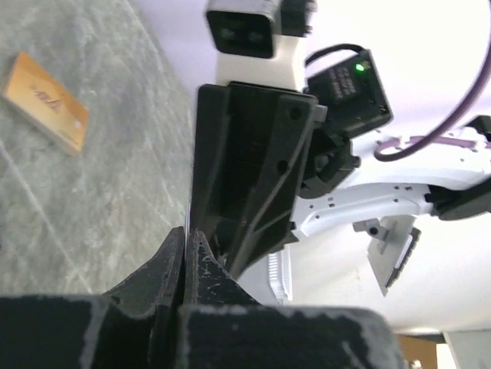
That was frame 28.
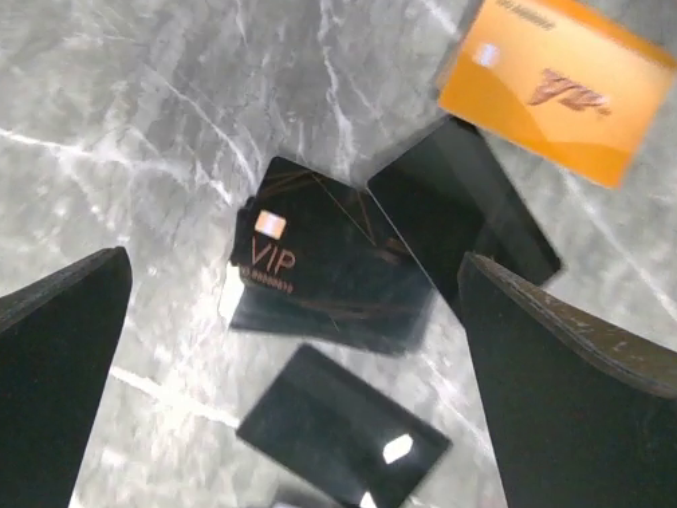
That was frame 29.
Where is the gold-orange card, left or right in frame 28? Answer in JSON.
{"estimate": "left"}
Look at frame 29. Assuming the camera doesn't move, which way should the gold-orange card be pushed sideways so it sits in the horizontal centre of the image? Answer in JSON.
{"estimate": "left"}
